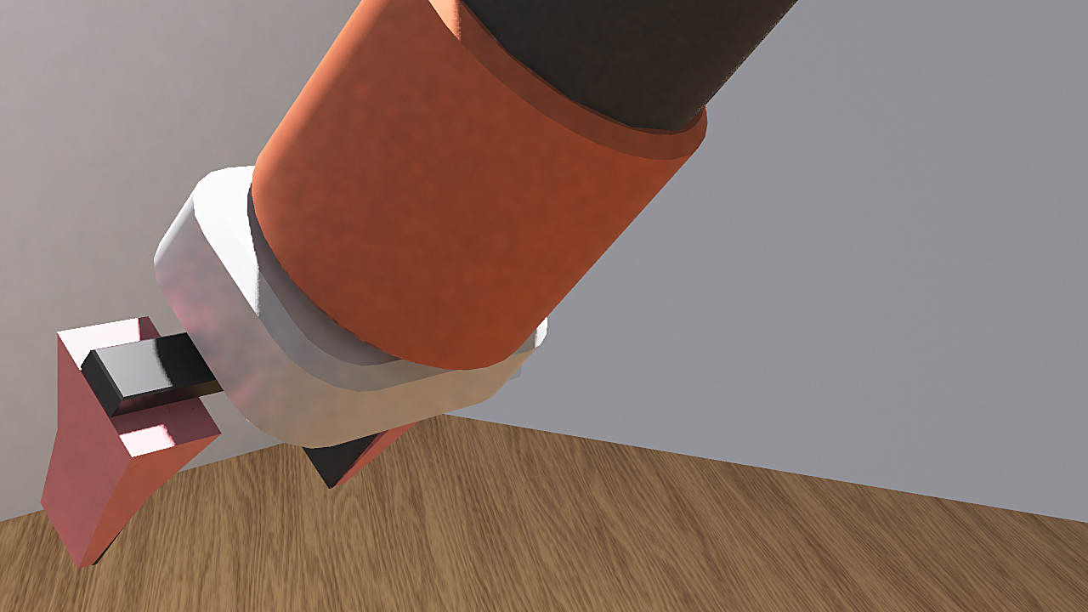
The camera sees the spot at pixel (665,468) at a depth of 4.27m.
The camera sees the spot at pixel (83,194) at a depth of 2.87m.
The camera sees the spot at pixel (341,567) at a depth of 3.15m.
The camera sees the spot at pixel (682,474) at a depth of 4.26m.
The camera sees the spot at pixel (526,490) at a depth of 3.85m.
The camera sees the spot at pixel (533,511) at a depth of 3.72m.
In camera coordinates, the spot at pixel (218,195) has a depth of 0.28m.
